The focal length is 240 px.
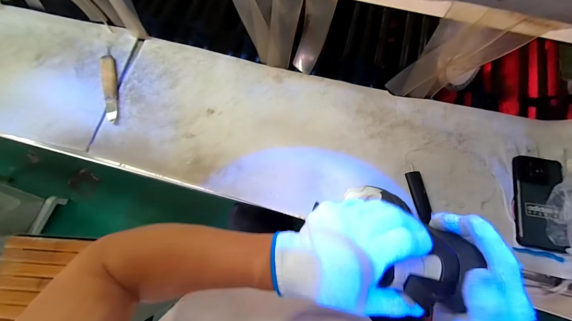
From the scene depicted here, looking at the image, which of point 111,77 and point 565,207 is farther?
point 111,77

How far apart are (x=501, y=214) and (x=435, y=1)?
1.280 ft

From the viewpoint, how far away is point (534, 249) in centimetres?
41.9

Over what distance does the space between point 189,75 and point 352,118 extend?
0.370 m

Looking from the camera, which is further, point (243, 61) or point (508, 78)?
point (508, 78)

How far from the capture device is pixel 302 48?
51.3 cm

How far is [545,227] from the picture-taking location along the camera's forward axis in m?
0.423

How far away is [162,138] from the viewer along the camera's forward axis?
511mm

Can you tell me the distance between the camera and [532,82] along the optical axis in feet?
1.956

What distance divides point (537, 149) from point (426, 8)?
1.267ft

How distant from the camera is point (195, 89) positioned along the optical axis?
0.538m

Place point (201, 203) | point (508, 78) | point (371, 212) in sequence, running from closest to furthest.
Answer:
point (371, 212) < point (508, 78) < point (201, 203)

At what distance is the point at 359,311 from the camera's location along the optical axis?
23.7cm

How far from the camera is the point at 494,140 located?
48.6cm

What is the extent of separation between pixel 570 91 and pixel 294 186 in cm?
67.4

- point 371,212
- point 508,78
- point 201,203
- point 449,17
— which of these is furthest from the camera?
point 201,203

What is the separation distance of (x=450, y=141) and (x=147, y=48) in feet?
2.302

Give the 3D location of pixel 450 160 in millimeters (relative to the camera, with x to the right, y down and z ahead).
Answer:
(327, 0, 484)

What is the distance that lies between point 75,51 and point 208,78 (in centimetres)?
33.1

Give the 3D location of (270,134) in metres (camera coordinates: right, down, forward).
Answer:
(-0.031, -0.052, 0.497)

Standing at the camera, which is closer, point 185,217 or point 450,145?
point 450,145

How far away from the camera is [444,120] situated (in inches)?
19.73

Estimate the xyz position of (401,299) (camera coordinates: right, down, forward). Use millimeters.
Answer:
(114, 138, 241)
